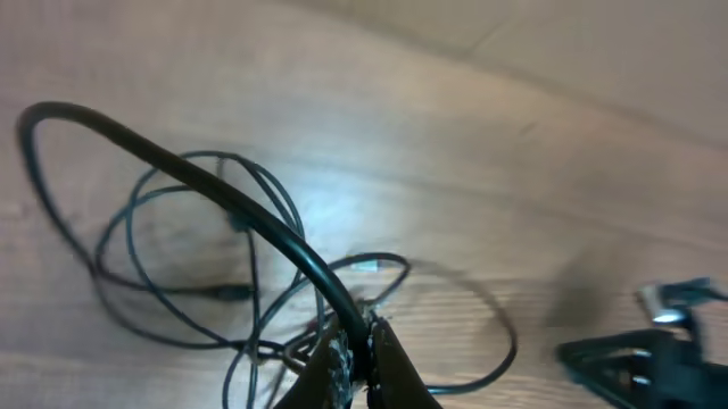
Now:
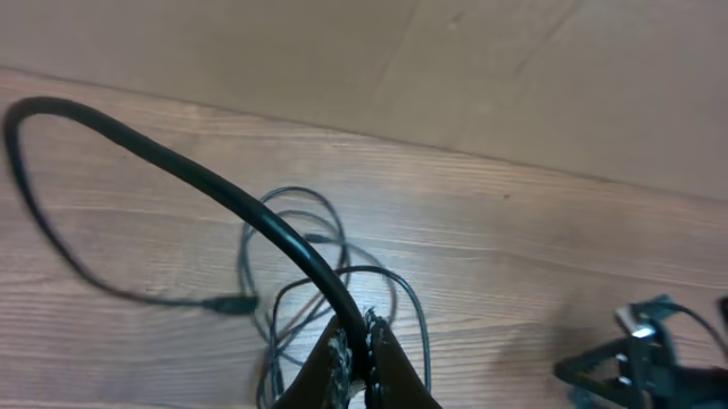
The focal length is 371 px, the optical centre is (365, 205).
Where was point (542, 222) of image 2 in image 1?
[562, 161]
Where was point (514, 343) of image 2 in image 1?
[508, 299]
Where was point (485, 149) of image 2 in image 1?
[512, 62]
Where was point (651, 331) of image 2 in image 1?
[679, 317]
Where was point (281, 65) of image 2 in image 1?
out of view
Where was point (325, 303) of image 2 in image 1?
hidden
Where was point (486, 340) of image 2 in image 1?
[478, 294]
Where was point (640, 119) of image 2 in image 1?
out of view
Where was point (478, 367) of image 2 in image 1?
[466, 324]
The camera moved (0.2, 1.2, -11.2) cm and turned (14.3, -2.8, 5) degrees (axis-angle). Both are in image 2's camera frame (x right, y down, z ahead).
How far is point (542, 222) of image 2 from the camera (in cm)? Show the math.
In image 1: (562, 161)
Lens distortion: small
Without the rotation = (562, 161) rotated by (-14.3, 2.8, -5) degrees = (584, 236)
Disparity in x = 584 - 542 = 42 px
Pixels from centre = 584 - 365 = 219 px
Depth = (focal length × move right - pixels from centre × move ahead) / disparity = (371 × 0.2 - 219 × (-11.2)) / 42 = (74.2 - (-2452.8)) / 42 = 2527 / 42 = 60.2 cm
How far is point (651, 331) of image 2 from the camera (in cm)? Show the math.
In image 1: (679, 317)
Lens distortion: small
Without the rotation = (679, 317) rotated by (-14.3, 2.8, -5) degrees = (764, 402)
Disparity in x = 764 - 651 = 113 px
Pixels from centre = 764 - 365 = 399 px
Depth = (focal length × move right - pixels from centre × move ahead) / disparity = (371 × 0.2 - 399 × (-11.2)) / 113 = (74.2 - (-4468.8)) / 113 = 4543 / 113 = 40.2 cm
